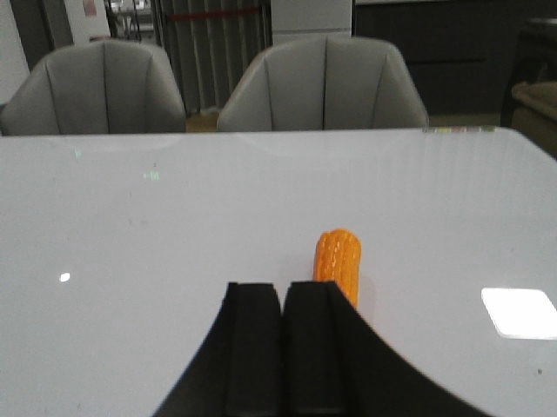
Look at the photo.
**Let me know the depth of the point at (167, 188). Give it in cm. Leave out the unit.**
66.9

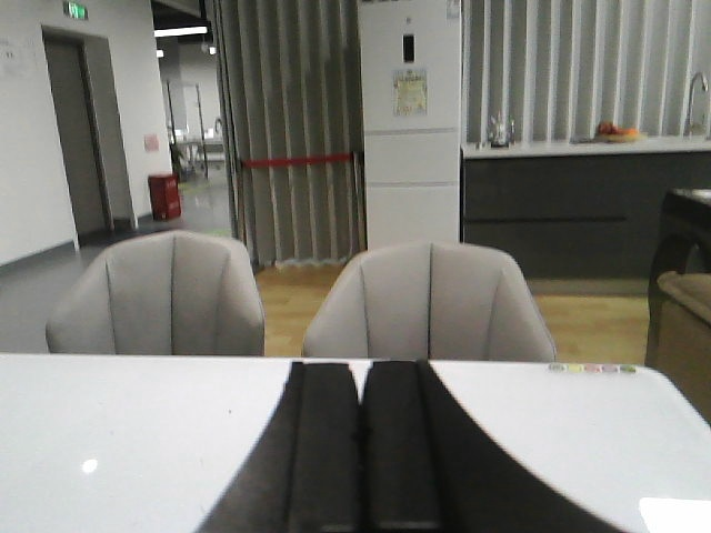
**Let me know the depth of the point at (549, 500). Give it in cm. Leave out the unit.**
7.3

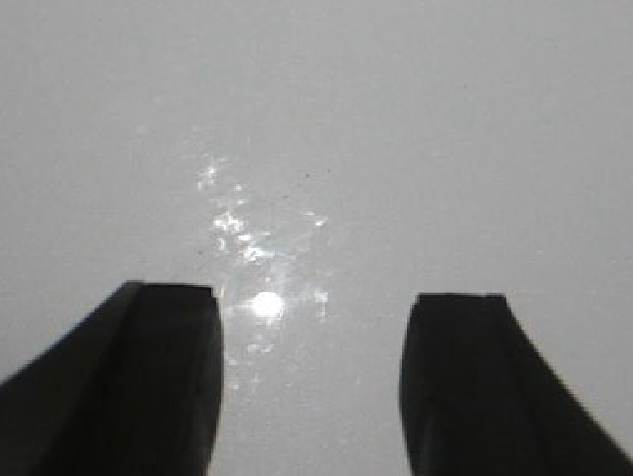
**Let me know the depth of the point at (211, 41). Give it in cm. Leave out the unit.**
48.4

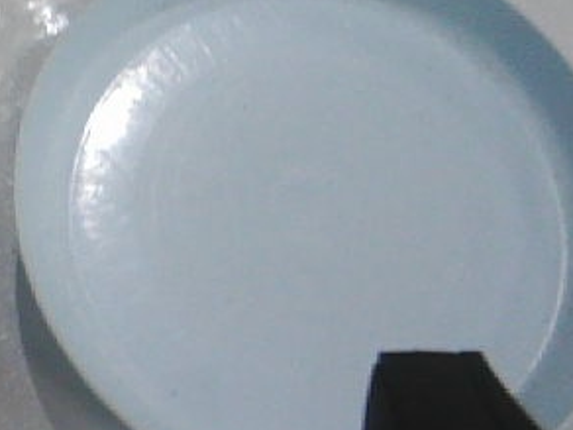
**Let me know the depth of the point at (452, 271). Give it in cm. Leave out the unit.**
30.5

